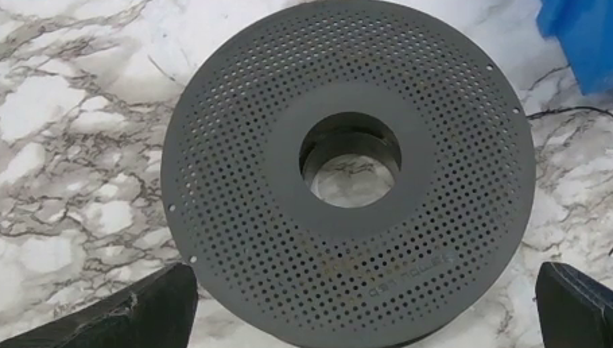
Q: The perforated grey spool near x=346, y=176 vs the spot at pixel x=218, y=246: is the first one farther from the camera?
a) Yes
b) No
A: a)
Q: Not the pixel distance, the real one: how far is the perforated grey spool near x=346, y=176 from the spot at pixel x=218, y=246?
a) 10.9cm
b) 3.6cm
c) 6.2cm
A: a)
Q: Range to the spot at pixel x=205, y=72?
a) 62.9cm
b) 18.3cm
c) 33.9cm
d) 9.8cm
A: c)
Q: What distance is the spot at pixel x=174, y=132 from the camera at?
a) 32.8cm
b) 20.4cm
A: a)
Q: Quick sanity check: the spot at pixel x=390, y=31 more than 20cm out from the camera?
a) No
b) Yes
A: b)
